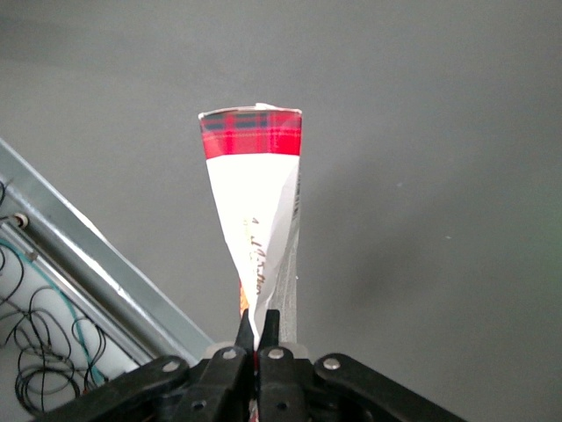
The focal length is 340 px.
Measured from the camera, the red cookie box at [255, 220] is 0.14 m away.
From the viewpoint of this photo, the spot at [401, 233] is 0.52 m away.
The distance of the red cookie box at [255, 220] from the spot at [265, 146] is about 0.03 m.
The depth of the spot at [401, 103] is 0.49 m.
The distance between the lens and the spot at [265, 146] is 0.14 m.
